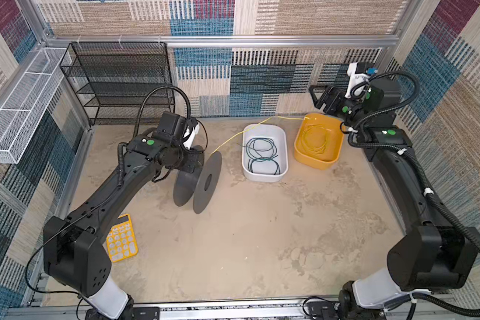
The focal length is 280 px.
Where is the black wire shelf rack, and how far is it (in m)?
(115, 83), 1.123 m
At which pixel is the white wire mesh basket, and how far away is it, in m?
(9, 136), 0.718 m
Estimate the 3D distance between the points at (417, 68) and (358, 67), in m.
0.361
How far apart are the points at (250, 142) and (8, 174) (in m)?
0.815
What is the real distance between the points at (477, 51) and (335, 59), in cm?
43.5
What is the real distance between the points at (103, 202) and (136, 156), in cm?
11.5
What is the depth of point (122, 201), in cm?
51.1
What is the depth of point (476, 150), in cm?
70.4
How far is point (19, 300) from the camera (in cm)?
80.8
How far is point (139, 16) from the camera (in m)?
0.919
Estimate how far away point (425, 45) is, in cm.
87.1
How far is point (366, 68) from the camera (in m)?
0.683
